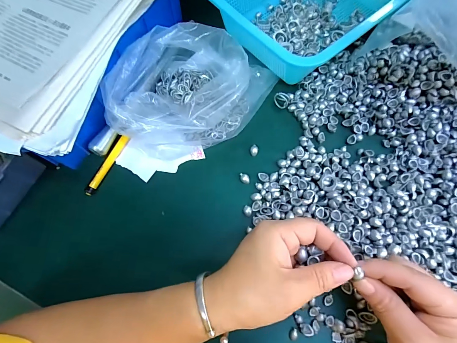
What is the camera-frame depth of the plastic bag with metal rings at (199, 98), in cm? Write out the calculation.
Opposite edges: (230, 35), (140, 147)
Physical size across the view ≈ 16.9 cm
Size in pixels = √((230 - 140)² + (147 - 35)²) = 144 px
Focal length ≈ 260 px
Depth = focal length · physical size / size in pixels = 260 · 16.9 / 144 = 30.5 cm
